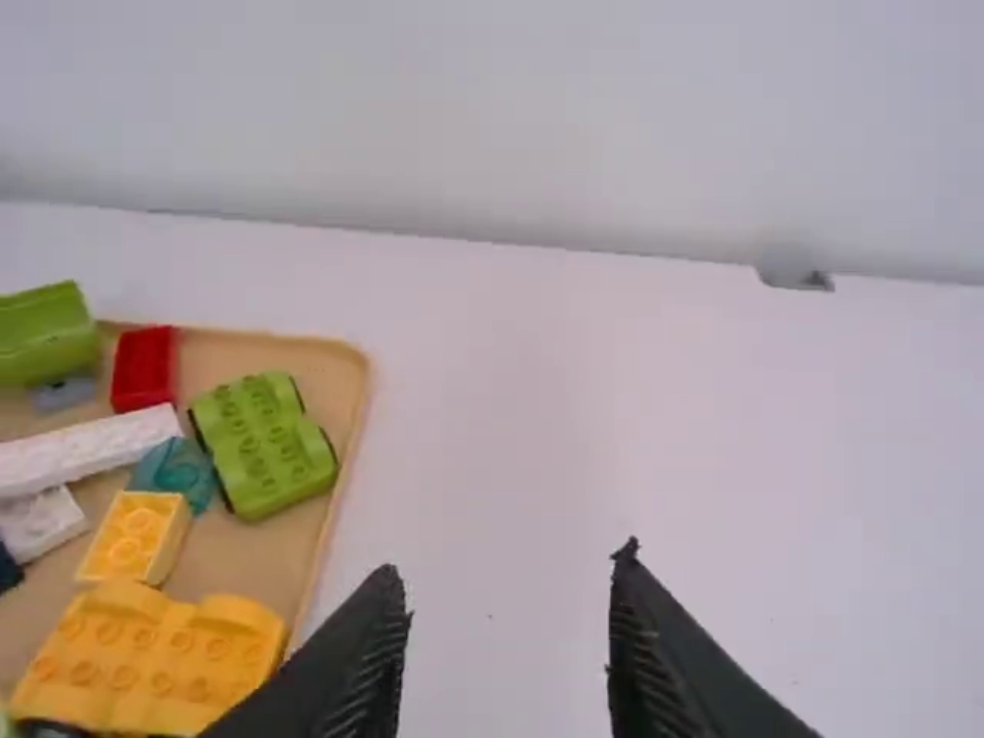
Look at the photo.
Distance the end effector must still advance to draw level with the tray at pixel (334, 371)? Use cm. 30.1 centimeters more.
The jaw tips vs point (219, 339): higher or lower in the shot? In the shot, the jaw tips appear lower than point (219, 339).
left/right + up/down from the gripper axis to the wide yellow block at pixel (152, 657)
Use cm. Aligning the claw with the wide yellow block at pixel (152, 657) in the tool frame takes 14.9 centimeters to the left and 14.5 centimeters down.
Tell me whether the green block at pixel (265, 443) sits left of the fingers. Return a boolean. true
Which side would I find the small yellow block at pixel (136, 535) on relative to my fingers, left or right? Left, I think.
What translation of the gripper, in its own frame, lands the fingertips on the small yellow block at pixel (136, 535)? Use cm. It's 18.2 centimeters to the left, 12.7 centimeters down and 15.7 centimeters forward in the gripper's frame.
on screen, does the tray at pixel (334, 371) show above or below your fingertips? In the image, the tray at pixel (334, 371) is above the fingertips.
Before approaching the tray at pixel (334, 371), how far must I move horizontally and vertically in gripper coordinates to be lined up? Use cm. The in-plane displacement from the gripper axis to the tray at pixel (334, 371) amounts to 11.8 centimeters to the left and 10.6 centimeters down.
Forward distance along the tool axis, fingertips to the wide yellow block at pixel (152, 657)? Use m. Roughly 0.103 meters ahead of the tips.
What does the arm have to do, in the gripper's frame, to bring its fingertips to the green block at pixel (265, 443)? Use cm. Measured from the fingertips in the gripper's frame, the green block at pixel (265, 443) lies 13.7 centimeters to the left, 11.2 centimeters down and 21.9 centimeters forward.
